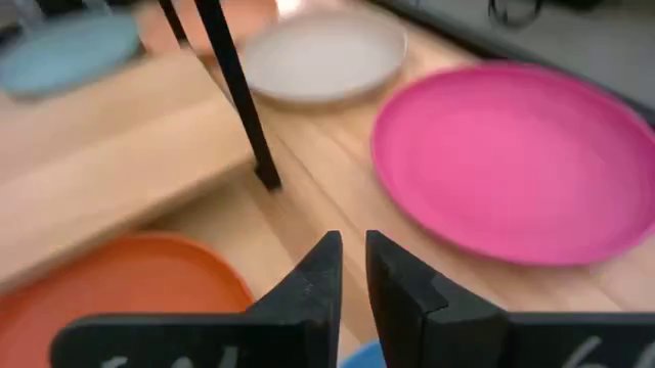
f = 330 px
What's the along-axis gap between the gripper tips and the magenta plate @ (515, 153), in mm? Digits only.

164

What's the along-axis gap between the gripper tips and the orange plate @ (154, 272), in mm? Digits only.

97

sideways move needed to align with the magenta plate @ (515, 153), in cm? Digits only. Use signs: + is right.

14.3

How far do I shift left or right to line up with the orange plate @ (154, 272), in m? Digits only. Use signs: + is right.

-0.130

